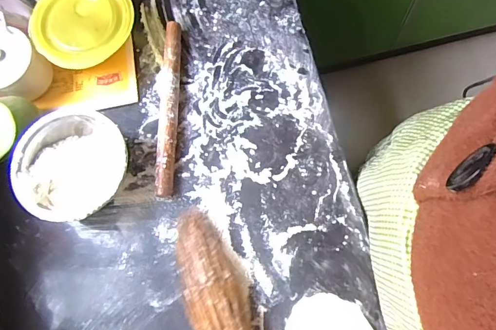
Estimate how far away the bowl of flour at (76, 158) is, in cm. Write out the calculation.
Opposite edges: (9, 165), (127, 165)
True size ~ 16.7 cm
Size in the image = 127 - 9 = 118 px
Focal length ~ 380 px
Depth = focal length * true size / size in the image = 380 * 16.7 / 118 = 53.8 cm
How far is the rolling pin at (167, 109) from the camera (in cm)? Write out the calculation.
Opposite edges: (173, 21), (165, 197)
True size ~ 26.9 cm
Size in the image = sqrt((173 - 165)**2 + (197 - 21)**2) = 176 px
Depth = focal length * true size / size in the image = 380 * 26.9 / 176 = 58.1 cm
